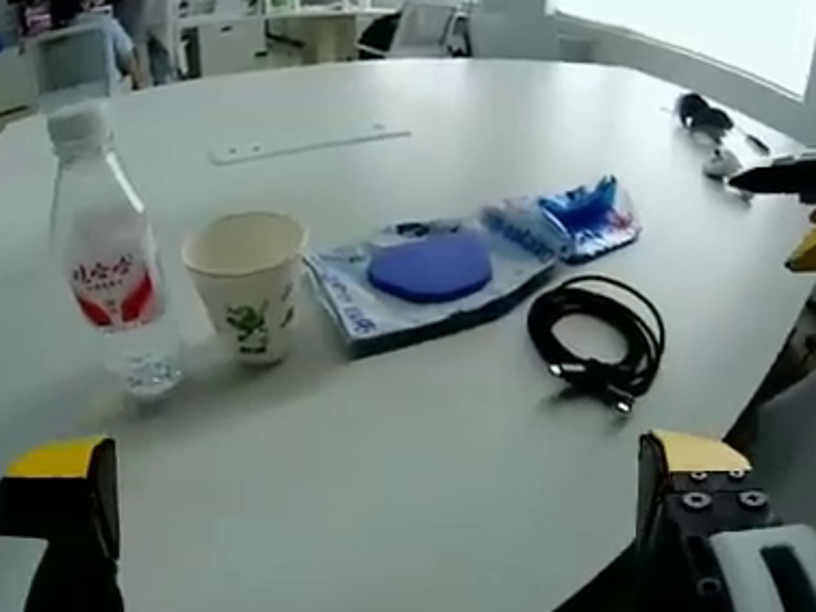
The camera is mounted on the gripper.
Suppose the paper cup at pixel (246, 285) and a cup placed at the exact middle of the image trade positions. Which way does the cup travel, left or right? left
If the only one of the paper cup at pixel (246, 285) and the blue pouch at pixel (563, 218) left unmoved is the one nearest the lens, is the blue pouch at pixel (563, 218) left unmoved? no
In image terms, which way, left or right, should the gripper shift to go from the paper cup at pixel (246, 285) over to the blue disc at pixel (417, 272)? right
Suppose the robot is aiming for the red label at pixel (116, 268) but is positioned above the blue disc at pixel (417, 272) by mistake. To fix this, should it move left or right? left
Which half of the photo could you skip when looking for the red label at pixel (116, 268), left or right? right
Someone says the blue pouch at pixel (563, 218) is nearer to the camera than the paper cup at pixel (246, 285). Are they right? no
